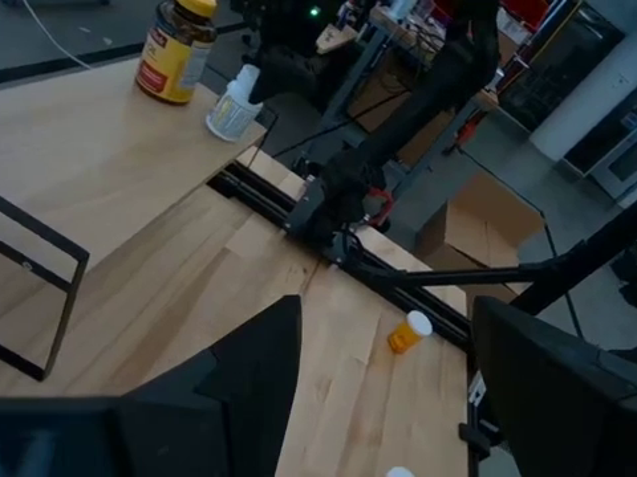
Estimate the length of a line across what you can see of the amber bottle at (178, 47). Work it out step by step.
True span ≈ 7.3 cm
Edge pixels: (146, 36), (207, 57)
Apparent span = √((207 - 146)² + (57 - 36)²) = 65 px
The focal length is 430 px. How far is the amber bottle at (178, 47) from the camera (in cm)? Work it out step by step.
Distance = focal length · true span / apparent span = 430 · 7.3 / 65 = 48.3 cm
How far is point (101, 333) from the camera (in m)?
0.464
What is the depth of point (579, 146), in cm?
579.3
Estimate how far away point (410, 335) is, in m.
0.693
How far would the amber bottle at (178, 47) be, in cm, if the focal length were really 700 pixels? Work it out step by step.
Distance = focal length · true span / apparent span = 700 · 7.3 / 65 = 78.6 cm
